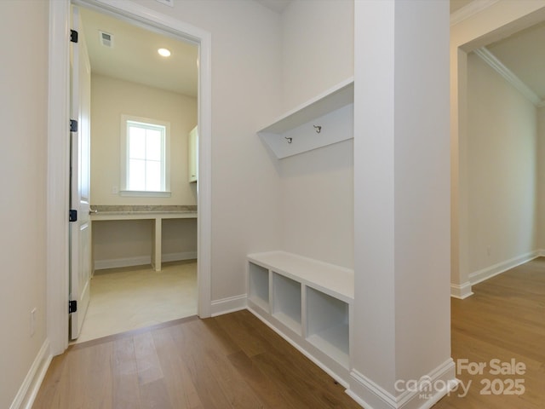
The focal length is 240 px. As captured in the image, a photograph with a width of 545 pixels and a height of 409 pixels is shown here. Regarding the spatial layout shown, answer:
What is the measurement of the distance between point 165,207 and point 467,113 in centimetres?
416

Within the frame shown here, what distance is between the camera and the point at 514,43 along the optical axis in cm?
277

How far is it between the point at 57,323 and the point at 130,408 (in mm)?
832

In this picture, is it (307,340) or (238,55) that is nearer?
(307,340)

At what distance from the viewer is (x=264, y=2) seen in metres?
2.36

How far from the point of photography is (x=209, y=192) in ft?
6.67

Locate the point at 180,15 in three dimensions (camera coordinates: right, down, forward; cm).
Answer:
(-73, -150, 194)

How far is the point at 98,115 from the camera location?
3543 millimetres

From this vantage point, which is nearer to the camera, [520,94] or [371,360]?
[371,360]

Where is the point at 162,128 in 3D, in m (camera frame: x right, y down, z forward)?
(-1.82, -1.26, 4.04)

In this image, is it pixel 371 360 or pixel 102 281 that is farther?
pixel 102 281

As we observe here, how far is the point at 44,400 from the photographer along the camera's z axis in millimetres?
1149

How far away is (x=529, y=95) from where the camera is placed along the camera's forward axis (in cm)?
394

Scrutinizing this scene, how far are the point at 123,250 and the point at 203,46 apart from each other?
124 inches

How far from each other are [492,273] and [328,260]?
2.63m

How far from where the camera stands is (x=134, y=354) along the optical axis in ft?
4.96

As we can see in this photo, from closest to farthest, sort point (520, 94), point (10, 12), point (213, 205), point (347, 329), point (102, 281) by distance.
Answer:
point (10, 12) < point (347, 329) < point (213, 205) < point (102, 281) < point (520, 94)

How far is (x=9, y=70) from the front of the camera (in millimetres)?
1024

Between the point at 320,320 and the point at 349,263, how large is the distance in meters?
0.44

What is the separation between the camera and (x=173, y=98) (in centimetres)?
409

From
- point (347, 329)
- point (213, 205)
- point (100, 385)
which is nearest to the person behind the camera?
point (100, 385)

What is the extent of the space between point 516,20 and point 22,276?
152 inches

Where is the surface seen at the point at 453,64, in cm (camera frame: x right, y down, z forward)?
(181, -140, 245)
